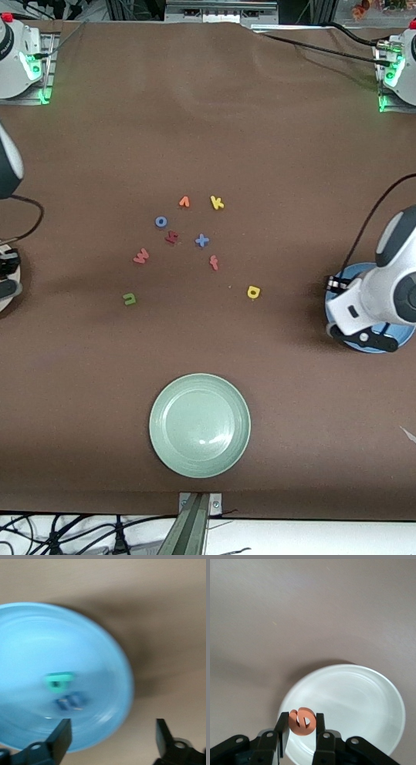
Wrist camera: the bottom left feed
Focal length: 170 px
[request] wrist cam: the blue plate at (21, 639) above or below the jaws' center line, how far
Options: down: 8 cm | up: 8 cm
[reply] up: 8 cm
[request] Identify whether the blue plate at (21, 639) is left or right of the gripper in the image.
Options: left | right
[reply] left
[request] Need depth of the blue plate at (21, 639) from the camera.
Options: 18 cm | 6 cm | 3 cm | 10 cm
[reply] 18 cm
